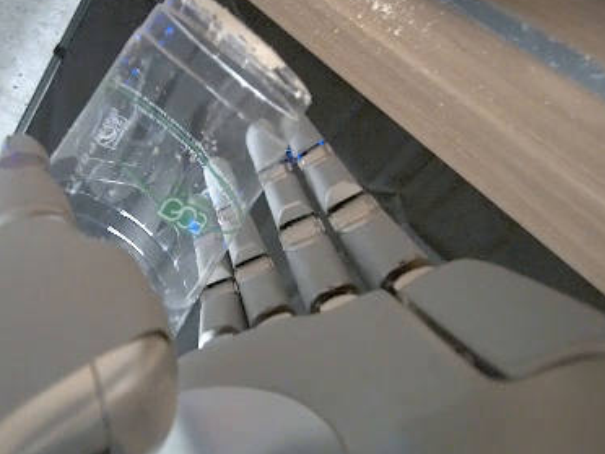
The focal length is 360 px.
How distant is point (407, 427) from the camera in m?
0.058

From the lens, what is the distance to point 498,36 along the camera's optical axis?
7.98 inches

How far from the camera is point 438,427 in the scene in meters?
0.058

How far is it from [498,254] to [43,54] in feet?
3.313

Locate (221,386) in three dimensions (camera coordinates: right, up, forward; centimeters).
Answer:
(-1.4, -2.5, 6.1)

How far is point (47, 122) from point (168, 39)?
0.896 metres

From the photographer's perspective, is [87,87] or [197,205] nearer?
[197,205]

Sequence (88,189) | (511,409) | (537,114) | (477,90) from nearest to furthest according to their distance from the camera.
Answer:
(511,409)
(88,189)
(537,114)
(477,90)

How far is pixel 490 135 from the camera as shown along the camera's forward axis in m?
0.306

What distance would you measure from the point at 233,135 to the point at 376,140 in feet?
1.261

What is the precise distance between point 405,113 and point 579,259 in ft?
0.609

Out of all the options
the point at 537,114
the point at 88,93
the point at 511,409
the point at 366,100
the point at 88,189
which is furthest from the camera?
the point at 88,93

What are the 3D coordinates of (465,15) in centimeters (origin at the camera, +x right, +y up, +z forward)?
(7.7, 9.7, 20.6)

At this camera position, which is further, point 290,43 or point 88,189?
point 290,43

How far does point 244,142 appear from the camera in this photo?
12.0 cm

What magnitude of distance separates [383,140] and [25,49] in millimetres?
867

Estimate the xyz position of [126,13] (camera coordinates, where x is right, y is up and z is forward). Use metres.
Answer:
(-0.369, 0.414, 0.691)

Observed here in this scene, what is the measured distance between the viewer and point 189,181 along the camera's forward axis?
114 mm

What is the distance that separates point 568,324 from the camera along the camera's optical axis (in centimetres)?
6.8

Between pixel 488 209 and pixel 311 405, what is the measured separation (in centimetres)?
42.4

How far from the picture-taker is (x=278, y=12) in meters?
0.477

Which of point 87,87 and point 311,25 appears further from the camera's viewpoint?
point 87,87

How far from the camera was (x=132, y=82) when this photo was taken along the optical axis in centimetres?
10.6
